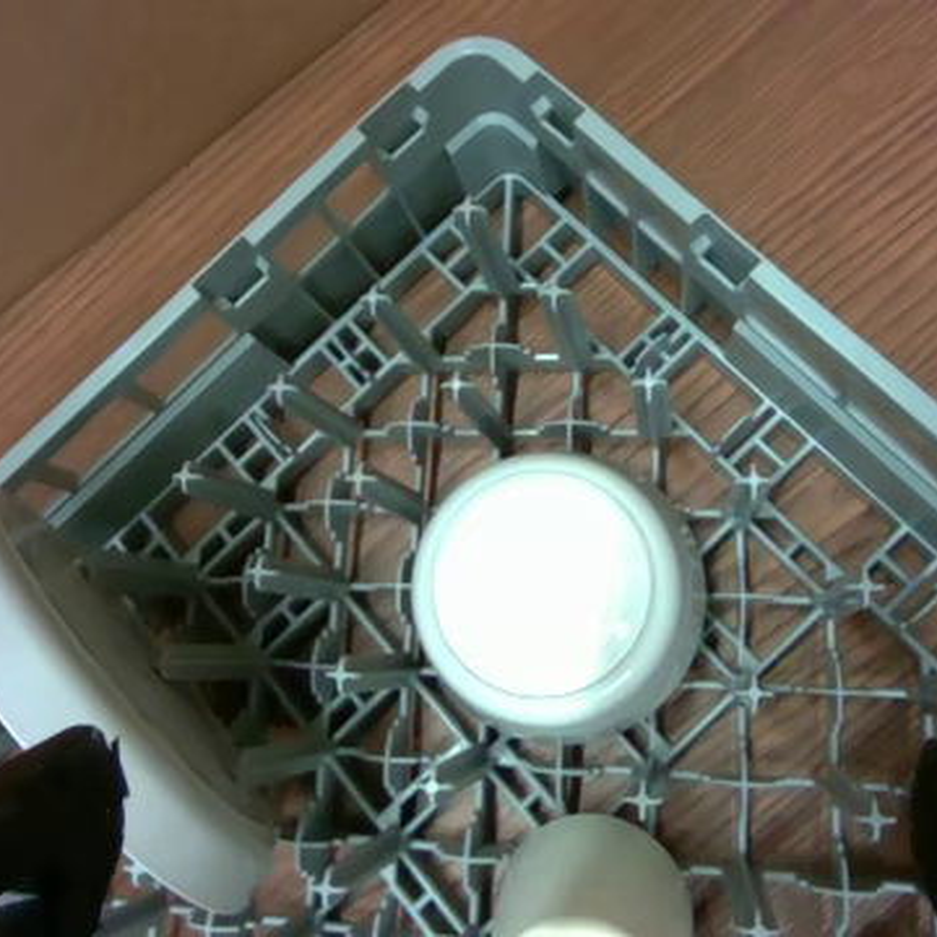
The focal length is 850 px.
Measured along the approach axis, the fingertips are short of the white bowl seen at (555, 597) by 0.182 metres.
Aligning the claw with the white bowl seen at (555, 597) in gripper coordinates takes 0.013 metres right and 0.096 metres down.
